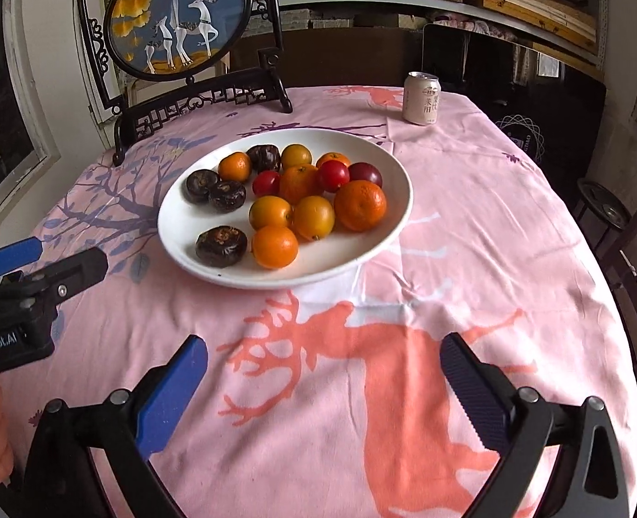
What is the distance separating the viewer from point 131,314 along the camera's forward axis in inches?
8.50

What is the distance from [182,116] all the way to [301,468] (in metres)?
0.706

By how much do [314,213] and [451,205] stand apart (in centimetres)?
15.7

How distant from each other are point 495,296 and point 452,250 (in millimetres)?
59

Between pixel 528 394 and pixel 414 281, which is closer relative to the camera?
pixel 528 394

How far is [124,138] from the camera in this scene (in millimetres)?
466

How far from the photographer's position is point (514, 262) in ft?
0.715

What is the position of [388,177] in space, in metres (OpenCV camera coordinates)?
(0.074, -0.087, 0.283)

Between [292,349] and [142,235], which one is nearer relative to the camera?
[292,349]

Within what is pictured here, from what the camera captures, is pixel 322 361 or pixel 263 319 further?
pixel 263 319

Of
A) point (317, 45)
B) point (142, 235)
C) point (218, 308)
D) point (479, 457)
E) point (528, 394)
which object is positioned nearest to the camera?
point (528, 394)

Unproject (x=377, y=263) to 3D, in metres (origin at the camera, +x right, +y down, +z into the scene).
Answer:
(0.050, 0.004, 0.236)

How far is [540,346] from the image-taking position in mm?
163

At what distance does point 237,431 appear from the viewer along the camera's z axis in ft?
0.502

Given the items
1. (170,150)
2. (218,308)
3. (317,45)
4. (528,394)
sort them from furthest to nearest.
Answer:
(317,45) → (170,150) → (218,308) → (528,394)

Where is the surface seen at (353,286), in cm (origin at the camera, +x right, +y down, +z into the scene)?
(2.8, 2.2, 22.3)

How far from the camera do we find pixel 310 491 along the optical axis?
0.410ft

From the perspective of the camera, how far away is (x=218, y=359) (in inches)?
7.43

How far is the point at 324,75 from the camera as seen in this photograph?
1016 millimetres

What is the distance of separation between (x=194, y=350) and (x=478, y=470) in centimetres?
17.9

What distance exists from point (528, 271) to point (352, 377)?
190 millimetres

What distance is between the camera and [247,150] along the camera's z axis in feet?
1.126

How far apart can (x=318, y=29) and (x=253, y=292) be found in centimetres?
117.9
